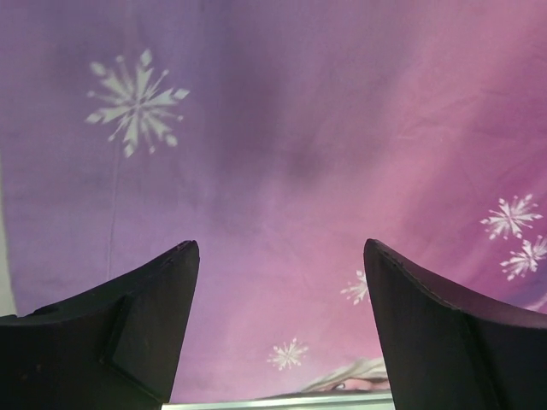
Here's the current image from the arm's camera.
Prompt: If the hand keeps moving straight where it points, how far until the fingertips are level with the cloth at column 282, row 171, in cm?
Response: The forward distance from the fingertips along the approach axis to the cloth at column 282, row 171 is 4.2 cm.

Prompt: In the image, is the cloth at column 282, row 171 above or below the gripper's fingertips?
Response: In the image, the cloth at column 282, row 171 is above the gripper's fingertips.

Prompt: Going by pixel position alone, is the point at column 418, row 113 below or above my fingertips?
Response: In the picture, the point at column 418, row 113 is above the fingertips.

